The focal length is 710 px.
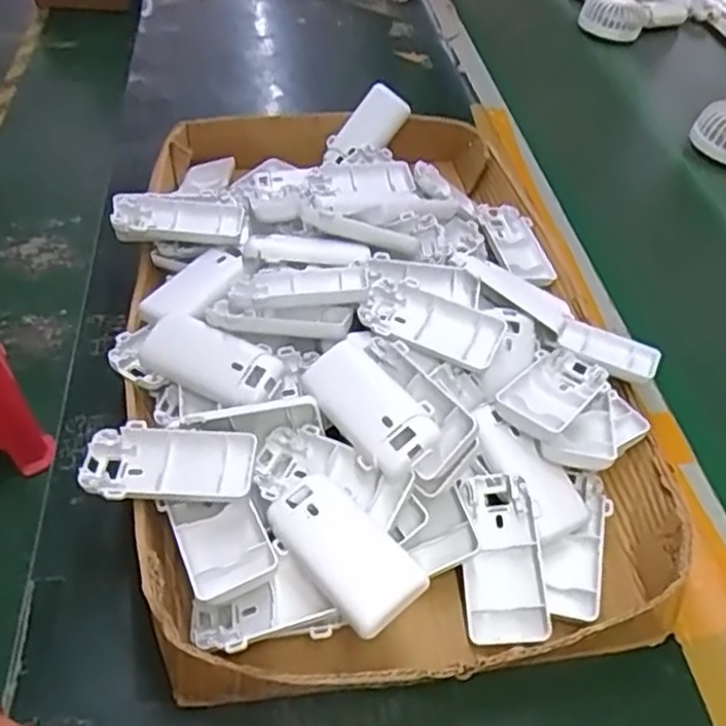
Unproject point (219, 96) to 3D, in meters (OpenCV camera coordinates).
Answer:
(-0.162, -0.302, 0.800)

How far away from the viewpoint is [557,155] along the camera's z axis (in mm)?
1248

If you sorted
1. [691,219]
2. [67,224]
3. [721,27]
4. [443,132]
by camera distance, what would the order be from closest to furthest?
[443,132] < [691,219] < [721,27] < [67,224]

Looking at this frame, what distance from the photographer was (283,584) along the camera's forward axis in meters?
0.385

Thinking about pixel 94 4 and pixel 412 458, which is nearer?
pixel 412 458

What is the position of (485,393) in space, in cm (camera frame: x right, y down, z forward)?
(8.2, 2.0, 47.0)

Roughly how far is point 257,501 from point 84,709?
0.443ft

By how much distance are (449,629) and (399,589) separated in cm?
7.0

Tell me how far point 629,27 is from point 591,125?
20.8 cm

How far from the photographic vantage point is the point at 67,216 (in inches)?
64.03

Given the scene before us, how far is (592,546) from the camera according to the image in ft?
1.403

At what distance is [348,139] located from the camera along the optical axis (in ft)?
2.281

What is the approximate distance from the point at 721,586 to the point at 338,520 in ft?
0.788

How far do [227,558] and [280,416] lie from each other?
88 millimetres

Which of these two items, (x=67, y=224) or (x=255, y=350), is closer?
(x=255, y=350)

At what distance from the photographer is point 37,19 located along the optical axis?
2047mm

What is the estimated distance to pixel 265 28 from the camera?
0.952 m

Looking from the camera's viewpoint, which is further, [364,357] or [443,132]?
[443,132]

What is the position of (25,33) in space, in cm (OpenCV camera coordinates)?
(-99.5, -97.1, 207.8)

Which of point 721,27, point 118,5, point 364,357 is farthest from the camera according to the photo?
point 118,5

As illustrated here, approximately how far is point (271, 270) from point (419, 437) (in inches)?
7.27

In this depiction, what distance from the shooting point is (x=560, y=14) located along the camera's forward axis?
109.6 centimetres

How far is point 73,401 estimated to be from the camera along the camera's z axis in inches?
19.86
